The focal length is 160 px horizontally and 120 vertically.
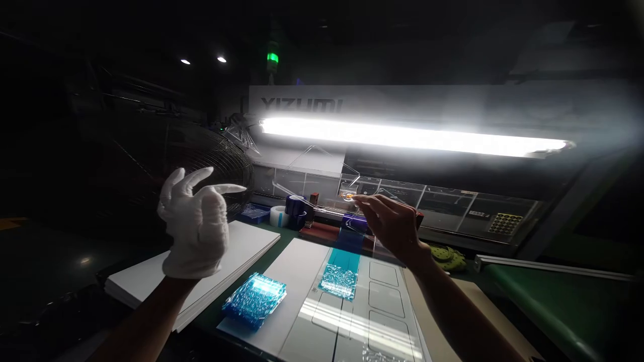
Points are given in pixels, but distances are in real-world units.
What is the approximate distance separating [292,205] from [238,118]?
732mm

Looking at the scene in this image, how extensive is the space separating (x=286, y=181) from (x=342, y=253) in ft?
2.099

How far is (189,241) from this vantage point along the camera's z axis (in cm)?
15.6

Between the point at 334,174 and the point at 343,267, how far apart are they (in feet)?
2.009

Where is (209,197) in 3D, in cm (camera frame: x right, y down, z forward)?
(-10.9, 2.2, 15.5)

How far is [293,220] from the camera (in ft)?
3.175

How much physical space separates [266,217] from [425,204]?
954 mm

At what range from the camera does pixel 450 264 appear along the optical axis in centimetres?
76.7

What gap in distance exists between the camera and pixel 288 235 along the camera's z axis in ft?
2.818

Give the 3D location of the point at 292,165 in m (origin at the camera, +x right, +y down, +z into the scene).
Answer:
(-0.166, -0.123, 0.980)

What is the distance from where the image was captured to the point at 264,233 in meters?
0.867

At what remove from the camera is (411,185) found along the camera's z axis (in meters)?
0.838

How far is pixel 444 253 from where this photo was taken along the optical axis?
2.733 feet

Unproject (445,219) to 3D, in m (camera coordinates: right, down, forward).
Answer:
(0.678, 0.273, 0.838)

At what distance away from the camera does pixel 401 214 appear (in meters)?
0.196

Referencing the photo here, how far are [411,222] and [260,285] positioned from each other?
0.584m

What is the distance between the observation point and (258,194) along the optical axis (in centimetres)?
109.7
